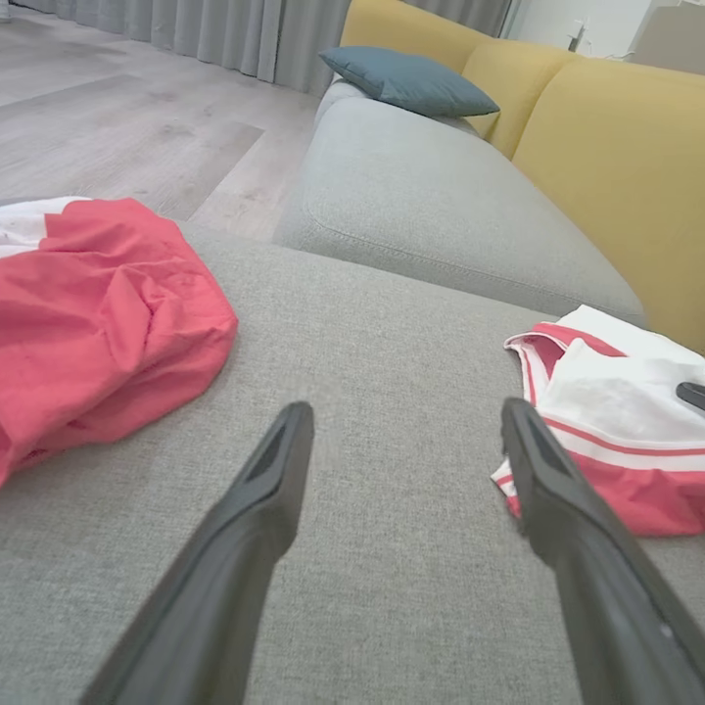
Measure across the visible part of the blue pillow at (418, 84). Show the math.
True span ≈ 66.3 cm
Endpoints: (321, 52), (497, 110)
Apparent span = √((497 - 321)² + (110 - 52)²) = 185 px
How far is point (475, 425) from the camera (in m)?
0.280
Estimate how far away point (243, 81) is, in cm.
292.8
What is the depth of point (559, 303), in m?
0.669
